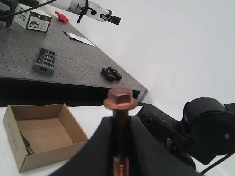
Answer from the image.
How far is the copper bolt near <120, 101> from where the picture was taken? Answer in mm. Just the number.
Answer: 94
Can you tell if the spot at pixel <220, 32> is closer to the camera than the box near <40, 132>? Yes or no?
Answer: No.
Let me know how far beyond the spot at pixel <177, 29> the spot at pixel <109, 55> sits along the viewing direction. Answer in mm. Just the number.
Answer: 359
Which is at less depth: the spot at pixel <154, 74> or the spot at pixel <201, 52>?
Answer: spot at pixel <201, 52>
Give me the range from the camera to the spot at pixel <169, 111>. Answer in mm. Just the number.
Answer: 881
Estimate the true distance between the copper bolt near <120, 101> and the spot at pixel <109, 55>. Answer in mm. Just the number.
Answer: 1157
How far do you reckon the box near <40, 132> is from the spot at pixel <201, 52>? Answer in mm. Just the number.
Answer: 694
